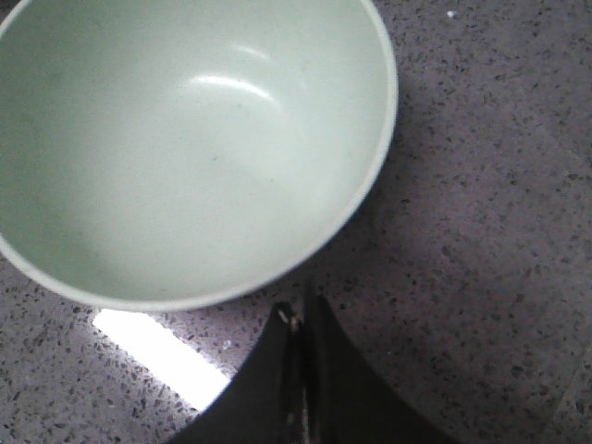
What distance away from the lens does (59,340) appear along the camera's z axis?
16.8cm

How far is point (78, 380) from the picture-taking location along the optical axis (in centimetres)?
16.3

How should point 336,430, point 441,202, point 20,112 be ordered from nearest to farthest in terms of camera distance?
point 336,430 → point 20,112 → point 441,202

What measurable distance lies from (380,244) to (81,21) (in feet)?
0.434

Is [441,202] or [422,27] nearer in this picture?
[441,202]

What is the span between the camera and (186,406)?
0.514 ft

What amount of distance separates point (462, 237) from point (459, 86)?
64 millimetres

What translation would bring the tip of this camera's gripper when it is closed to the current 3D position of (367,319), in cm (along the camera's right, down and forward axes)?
(2.4, 0.6, 4.3)

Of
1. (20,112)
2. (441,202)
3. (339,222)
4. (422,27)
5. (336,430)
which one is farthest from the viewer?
(422,27)

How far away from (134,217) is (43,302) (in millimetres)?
47

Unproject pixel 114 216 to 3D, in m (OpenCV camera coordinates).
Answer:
(-0.068, 0.002, 0.167)

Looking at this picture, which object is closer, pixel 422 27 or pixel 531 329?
pixel 531 329

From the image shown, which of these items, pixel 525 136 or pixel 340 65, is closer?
pixel 340 65

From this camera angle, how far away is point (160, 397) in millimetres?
158

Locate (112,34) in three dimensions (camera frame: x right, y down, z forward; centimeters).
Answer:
(-6.9, -6.5, 16.9)

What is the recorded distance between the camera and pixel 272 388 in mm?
76

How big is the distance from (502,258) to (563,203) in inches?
1.25

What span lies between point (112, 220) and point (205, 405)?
73 millimetres

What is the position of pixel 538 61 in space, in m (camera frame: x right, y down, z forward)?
(0.098, -0.062, 0.187)

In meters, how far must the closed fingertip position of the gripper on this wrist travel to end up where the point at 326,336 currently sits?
0.025

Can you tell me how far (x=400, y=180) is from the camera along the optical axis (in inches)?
6.91

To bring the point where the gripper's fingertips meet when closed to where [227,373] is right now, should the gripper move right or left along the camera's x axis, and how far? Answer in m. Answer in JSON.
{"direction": "left", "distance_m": 0.026}

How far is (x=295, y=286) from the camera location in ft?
0.548

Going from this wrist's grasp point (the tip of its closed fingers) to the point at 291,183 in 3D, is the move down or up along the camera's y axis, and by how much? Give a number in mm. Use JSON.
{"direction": "up", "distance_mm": 43}

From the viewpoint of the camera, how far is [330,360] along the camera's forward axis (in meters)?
0.084

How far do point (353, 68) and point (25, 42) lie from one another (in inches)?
4.22

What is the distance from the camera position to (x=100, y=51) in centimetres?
16.8
